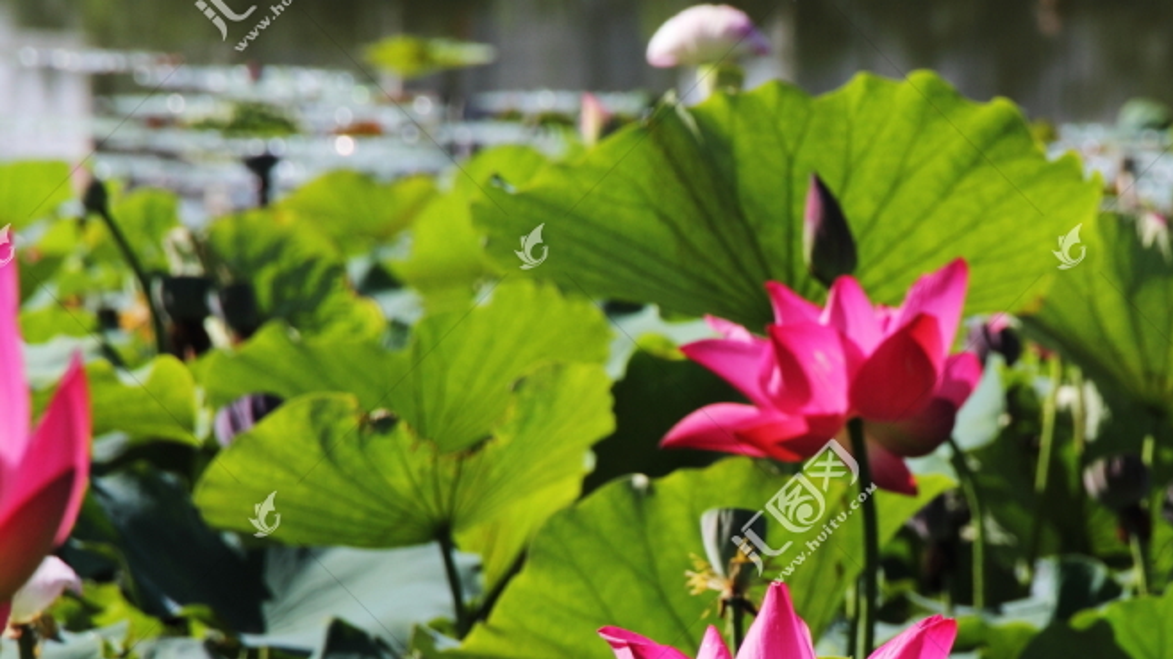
Which of the green stem at <868, 547> and the large green lotus leaf at <754, 190> is at the greater distance from the camera?
A. the green stem
B. the large green lotus leaf
Answer: B
Would you mind estimating how wide the green stem at <868, 547> is? Measure in m.
Answer: 0.01 m.
The large green lotus leaf at <754, 190> length?
A. 0.21 m
B. 0.45 m
Answer: B
